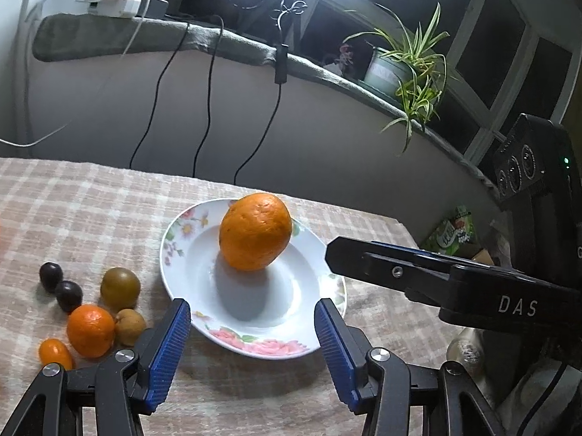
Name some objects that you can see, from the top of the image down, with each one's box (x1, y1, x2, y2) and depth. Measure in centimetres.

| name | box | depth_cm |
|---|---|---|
| green potted plant | [344, 3, 449, 153] | 40.0 |
| orange fruit | [219, 193, 292, 271] | 21.4 |
| white floral plate | [160, 199, 347, 359] | 23.3 |
| brown round fruit | [100, 267, 140, 312] | 18.1 |
| orange fruit | [66, 304, 115, 359] | 14.2 |
| brown round fruit | [115, 309, 148, 346] | 16.6 |
| orange fruit | [38, 338, 74, 370] | 12.5 |

